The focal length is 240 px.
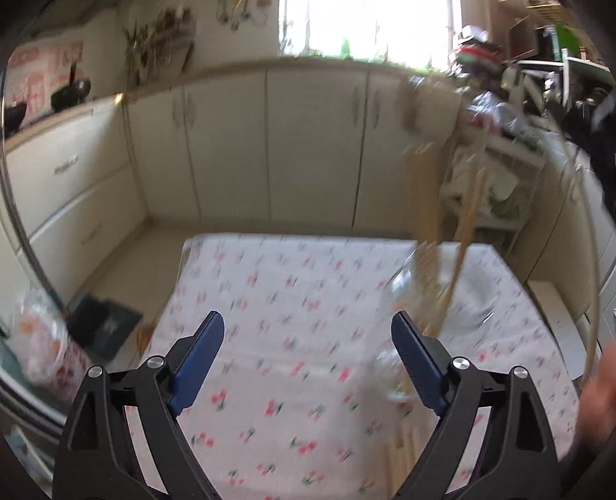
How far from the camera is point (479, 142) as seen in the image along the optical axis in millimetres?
540

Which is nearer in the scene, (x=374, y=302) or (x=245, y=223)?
(x=374, y=302)

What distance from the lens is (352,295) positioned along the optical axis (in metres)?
0.274

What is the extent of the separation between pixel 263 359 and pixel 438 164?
2.971ft

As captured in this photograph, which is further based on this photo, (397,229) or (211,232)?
(211,232)

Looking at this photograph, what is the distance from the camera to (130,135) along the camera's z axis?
33.46 inches

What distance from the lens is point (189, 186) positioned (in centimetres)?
101.6

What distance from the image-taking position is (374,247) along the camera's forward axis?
34.6 cm

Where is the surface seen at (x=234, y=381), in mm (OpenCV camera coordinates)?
(-64, 117, 181)

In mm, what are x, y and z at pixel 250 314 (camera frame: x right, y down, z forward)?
(-61, 69, 246)

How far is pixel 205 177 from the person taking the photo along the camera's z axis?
98.1cm

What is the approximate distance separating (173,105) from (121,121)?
1.088ft

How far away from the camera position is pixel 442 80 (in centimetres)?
58.4

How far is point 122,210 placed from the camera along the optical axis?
92.9 centimetres

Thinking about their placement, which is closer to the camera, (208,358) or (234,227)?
(208,358)

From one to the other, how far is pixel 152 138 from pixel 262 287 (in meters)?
1.067

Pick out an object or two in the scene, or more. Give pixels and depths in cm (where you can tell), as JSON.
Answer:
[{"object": "blurred clear glass jar", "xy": [412, 285]}, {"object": "white shelf trolley", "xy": [497, 154], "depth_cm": 56.2}, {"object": "dark box", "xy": [104, 327]}, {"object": "plastic bag", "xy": [42, 339]}, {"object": "flowered tablecloth", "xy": [293, 269], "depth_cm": 30.5}]

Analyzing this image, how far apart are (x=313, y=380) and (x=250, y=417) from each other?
65 mm
